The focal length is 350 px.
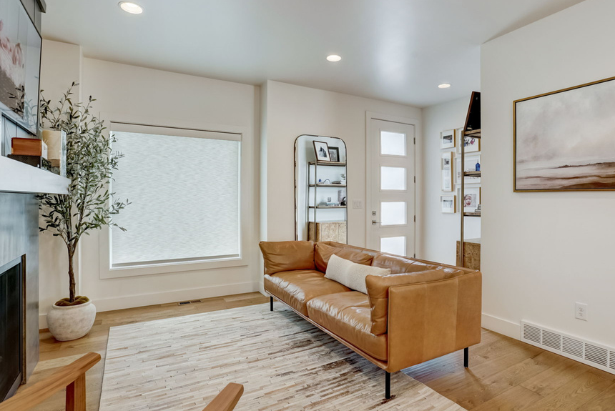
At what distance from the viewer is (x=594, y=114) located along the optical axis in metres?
2.42

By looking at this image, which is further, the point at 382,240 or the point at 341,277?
the point at 382,240

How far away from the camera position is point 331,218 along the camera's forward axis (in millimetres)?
4713

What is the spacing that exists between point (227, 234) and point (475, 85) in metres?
3.68

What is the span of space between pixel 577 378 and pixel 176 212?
3.99 m

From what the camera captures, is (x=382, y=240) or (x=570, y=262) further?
(x=382, y=240)

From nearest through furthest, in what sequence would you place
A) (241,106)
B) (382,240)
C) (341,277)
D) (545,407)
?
(545,407) → (341,277) → (241,106) → (382,240)

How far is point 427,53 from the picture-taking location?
3.42 meters

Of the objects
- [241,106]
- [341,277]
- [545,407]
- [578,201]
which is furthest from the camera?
[241,106]

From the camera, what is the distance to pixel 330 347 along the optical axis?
289 cm

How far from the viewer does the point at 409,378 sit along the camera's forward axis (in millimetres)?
2379

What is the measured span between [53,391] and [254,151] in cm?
363

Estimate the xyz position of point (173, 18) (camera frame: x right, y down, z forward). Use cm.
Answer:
(-108, -151, 282)

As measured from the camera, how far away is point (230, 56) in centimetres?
357

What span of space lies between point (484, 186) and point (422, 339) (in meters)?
1.76

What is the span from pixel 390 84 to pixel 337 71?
841 millimetres

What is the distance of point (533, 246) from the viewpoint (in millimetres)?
2854

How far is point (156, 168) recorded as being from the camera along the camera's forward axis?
13.4 feet

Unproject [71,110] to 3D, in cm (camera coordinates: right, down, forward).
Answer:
(-204, -83, 309)

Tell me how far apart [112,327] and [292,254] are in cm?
184

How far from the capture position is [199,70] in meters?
3.99

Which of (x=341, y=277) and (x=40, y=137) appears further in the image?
(x=341, y=277)

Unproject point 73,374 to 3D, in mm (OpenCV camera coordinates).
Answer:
(-809, 586, 1259)
